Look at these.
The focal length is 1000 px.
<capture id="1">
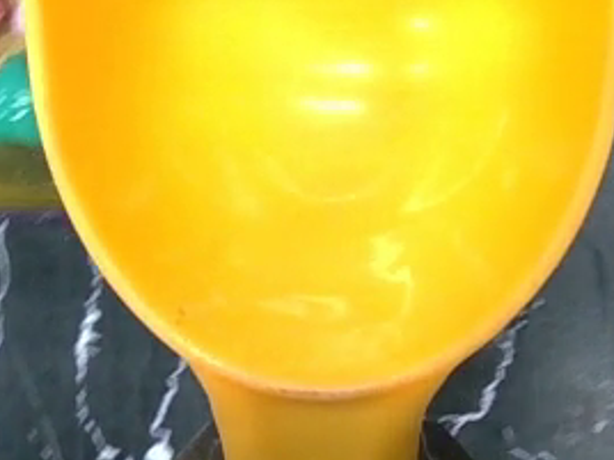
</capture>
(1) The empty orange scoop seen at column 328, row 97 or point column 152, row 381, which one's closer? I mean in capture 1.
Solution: The empty orange scoop seen at column 328, row 97
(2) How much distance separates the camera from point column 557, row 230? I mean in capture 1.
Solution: Around 4.1 inches
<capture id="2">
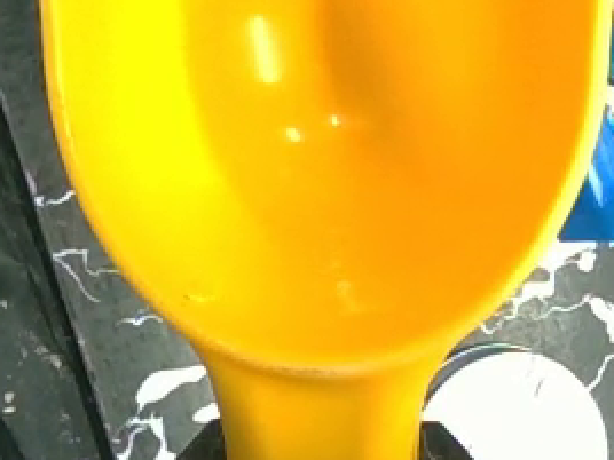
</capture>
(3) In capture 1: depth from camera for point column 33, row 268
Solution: Around 10.8 inches
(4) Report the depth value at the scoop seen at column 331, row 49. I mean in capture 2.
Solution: Around 4.6 inches
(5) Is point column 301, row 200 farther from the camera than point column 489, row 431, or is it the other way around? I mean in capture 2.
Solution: Point column 489, row 431
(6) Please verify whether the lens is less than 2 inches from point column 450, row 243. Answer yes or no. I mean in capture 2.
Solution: No
